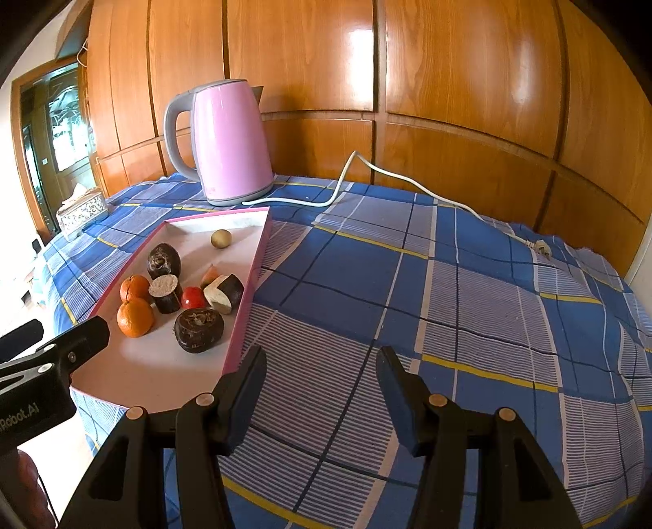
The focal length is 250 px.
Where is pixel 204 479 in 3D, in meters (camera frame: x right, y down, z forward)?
(-0.027, 0.046, 0.041)

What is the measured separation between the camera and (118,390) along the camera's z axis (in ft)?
0.515

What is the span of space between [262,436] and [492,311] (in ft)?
0.856

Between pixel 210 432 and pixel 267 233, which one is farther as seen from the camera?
pixel 267 233

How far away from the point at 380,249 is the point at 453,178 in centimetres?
27.3

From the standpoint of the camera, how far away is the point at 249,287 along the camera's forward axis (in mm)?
229

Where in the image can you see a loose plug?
[540, 246]

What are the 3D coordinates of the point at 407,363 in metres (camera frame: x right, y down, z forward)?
(0.073, 0.066, 0.193)

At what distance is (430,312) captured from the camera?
23.9 centimetres

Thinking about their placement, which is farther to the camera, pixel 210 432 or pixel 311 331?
pixel 311 331

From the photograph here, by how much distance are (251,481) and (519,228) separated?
0.589m

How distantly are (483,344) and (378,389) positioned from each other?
121 millimetres

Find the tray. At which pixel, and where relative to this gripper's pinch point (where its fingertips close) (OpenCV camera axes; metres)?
(143, 366), offset (-0.163, 0.039, 0.050)

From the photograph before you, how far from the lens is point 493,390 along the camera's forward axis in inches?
6.46

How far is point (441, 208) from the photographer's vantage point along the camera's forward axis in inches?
15.27

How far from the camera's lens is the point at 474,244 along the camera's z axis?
1.077 ft

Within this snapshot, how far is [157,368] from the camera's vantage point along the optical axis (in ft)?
0.590

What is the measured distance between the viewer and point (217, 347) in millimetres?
199

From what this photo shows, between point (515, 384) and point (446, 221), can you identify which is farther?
point (446, 221)
